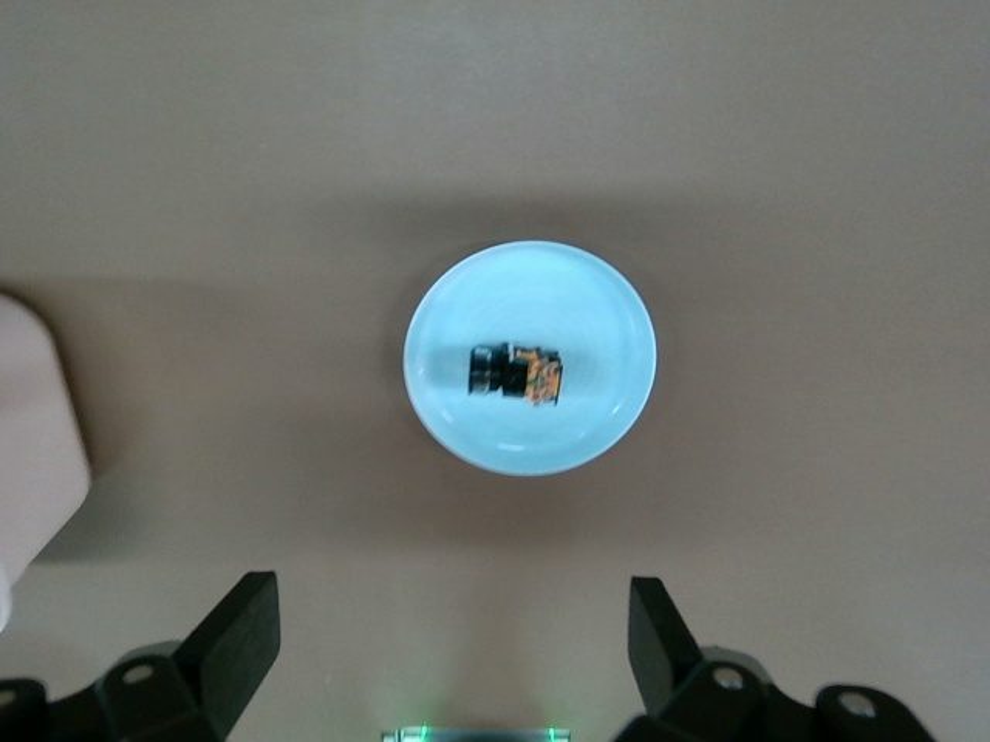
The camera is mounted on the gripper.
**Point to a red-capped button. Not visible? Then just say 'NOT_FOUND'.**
NOT_FOUND

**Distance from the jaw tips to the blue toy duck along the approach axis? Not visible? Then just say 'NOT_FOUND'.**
NOT_FOUND

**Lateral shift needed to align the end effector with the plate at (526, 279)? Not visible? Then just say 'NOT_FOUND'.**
right: 33 mm

